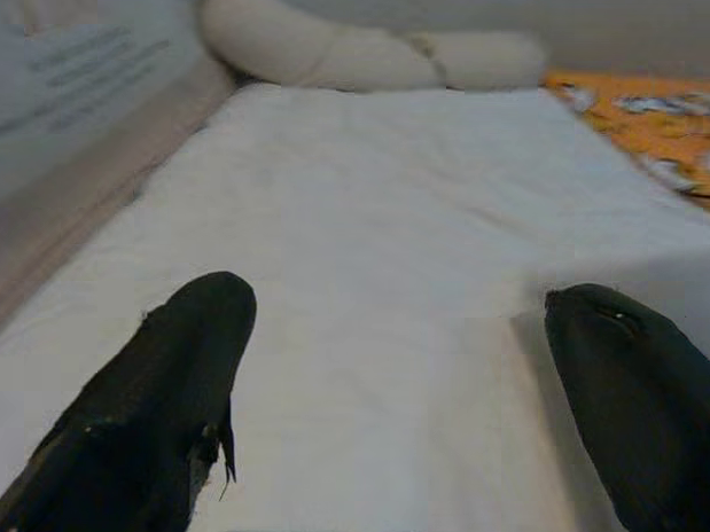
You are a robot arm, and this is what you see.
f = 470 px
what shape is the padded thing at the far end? it's long and rounded, like a soft tube or bolster.
How far is the surface at (649, 349) from me, looking through this camera in millimeters? No need to be exact. Tell me briefly. 71 mm or so.
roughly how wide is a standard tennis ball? a standard tennis ball is about 6.7 cm across.
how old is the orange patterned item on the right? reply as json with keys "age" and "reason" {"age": null, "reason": "can't tell how old it is from a photo"}
Tell me the distance from the viewpoint to the surface at (629, 104). Answer in millimeters. No need to be exact. Tell me briefly. 908 mm, roughly.
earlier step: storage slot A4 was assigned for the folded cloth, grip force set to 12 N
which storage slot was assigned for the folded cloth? the folded cloth was assigned slot A4.
Estimate how far from the lens the surface at (368, 333) is. Answer in millimeters. No need to be exact. Answer in a sentence. The camera is 412 mm from the surface at (368, 333).
Work out how far the point at (377, 217) is from the camera's viewpoint. Answer in millimeters. No need to be exact. Tell me briefly. 576 mm.
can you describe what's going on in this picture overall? two dark gripper fingers reach in from the bottom corners over a mostly empty, pale cloth-like surface. a padded cream-coloured roll lies at the far end, with an orange patterned item on the right and something pale with lines of print on the left.
